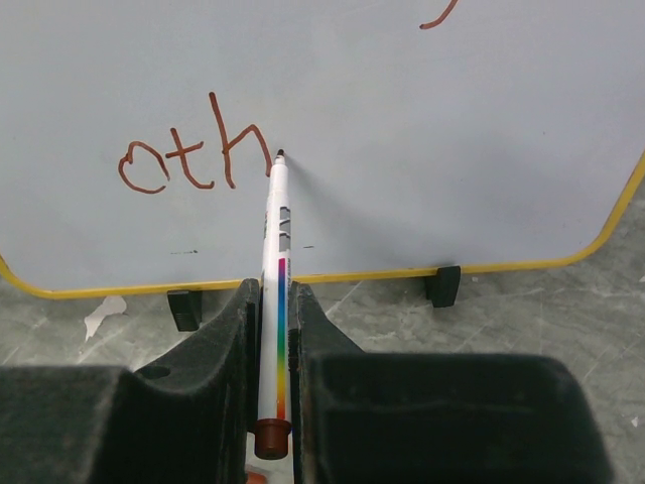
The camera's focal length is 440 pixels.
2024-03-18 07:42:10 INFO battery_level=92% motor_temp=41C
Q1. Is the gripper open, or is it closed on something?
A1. The gripper is closed on a marker.

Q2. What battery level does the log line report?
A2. The log line reports a battery level of 92%.

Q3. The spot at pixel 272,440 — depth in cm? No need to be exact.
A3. 10

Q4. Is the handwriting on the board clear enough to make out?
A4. Yes, the handwriting is clear enough to make out.

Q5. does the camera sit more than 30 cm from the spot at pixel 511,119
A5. no

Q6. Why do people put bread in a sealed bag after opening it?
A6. A sealed bag keeps the bread from drying out.

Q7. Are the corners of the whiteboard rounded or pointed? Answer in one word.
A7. Rounded

